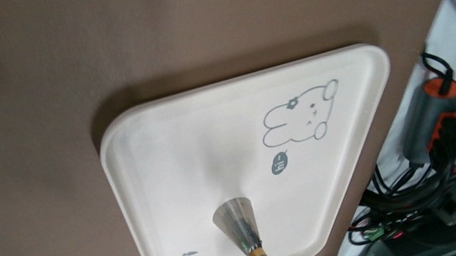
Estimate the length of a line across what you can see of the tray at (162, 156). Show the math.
True size: about 22.5 cm
Opposite edges: (128, 224), (373, 119)
Size in pixels = sqrt((373 - 128)^2 + (224 - 119)^2) = 267 px
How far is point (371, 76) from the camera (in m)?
0.261
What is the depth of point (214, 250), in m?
0.362
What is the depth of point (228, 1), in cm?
18.2
